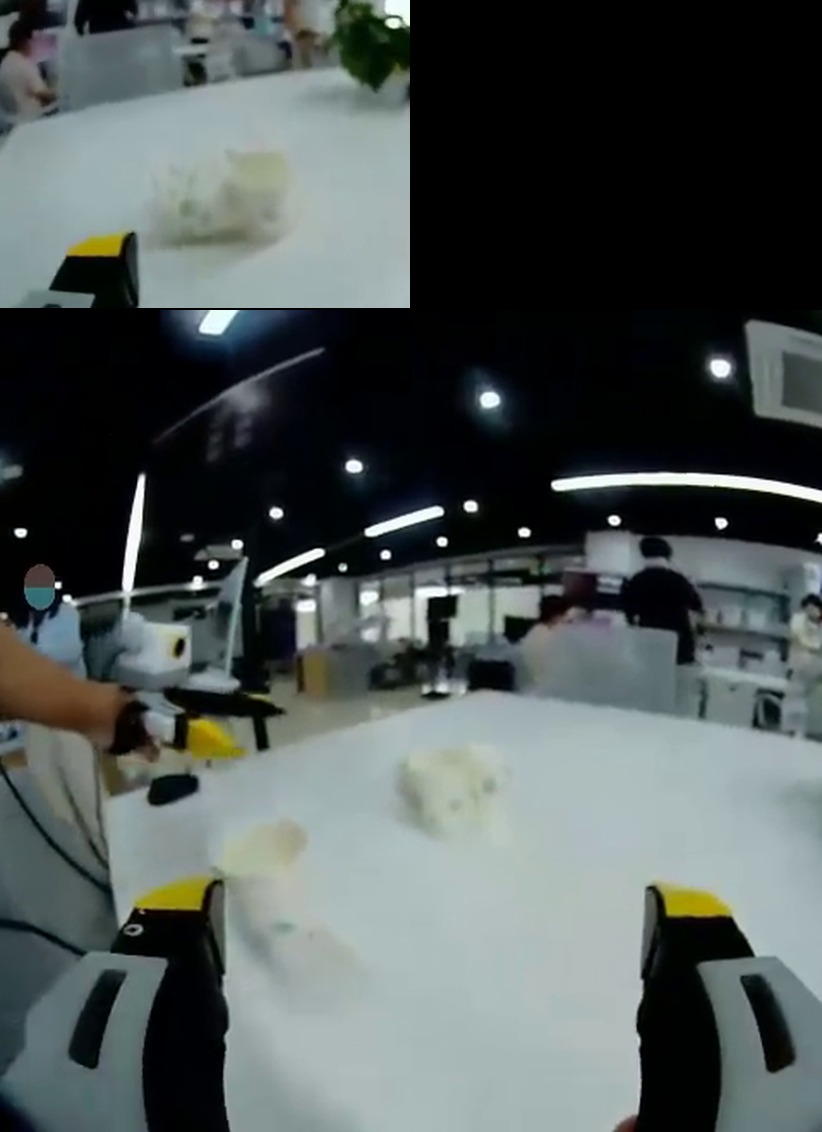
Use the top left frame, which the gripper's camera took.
If I'm looking through this camera, how far away is the potted plant seen at (394, 51)? In centimetres, please. No need to be exact. Answer: 59 centimetres
If I'm looking through this camera, how far away is the white table seen at (367, 185)? In centimetres, please. No need to be exact. Answer: 37 centimetres
If I'm looking through this camera, how far away is the surface at (264, 161)? In centimetres, please. No need to be exact. Answer: 32 centimetres
If I'm looking through this camera, how far away is the surface at (158, 279)? In centimetres, please. No need to be exact. Answer: 28 centimetres
If I'm looking through this camera, how far away is the surface at (220, 110)? In centimetres, please. No need to be exact. Answer: 80 centimetres
